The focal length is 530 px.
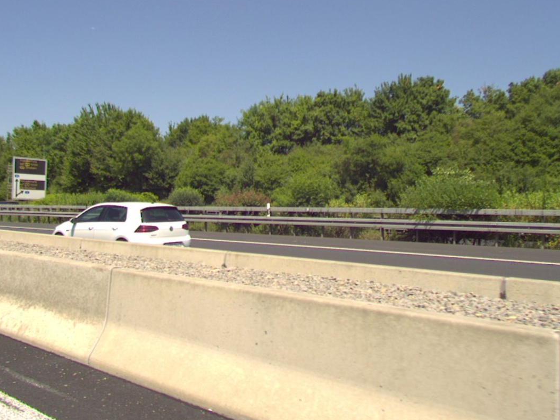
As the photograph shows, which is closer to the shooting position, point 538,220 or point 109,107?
point 538,220

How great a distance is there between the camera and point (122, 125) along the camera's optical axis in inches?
2691

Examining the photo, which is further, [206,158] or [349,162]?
[206,158]

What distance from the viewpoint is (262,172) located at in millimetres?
50837

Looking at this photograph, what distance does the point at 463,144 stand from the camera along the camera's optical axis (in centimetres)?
4294

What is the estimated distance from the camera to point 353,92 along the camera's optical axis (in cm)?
5716

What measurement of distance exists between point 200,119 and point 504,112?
124ft

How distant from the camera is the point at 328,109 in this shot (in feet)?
177

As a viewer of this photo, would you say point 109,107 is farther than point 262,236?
Yes

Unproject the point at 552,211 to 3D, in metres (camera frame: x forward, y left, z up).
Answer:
(16.85, -8.22, -0.02)

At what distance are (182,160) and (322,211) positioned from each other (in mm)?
43134

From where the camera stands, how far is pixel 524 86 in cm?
4641

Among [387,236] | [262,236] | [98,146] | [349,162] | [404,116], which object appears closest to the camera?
[262,236]

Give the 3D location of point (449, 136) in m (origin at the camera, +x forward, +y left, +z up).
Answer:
(45.13, -14.00, 5.94)

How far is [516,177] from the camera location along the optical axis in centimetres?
3902

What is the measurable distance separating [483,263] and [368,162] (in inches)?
1199

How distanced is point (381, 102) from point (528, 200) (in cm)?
3457

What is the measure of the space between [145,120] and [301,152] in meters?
28.8

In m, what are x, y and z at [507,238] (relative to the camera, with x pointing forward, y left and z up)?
(18.41, -7.52, -0.90)

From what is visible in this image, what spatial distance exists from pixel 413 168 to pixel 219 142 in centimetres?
2663

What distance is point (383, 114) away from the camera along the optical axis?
4930 cm

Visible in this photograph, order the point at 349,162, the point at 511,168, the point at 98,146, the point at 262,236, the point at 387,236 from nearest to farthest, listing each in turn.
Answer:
the point at 262,236, the point at 387,236, the point at 511,168, the point at 349,162, the point at 98,146

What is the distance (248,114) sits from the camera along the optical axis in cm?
6067
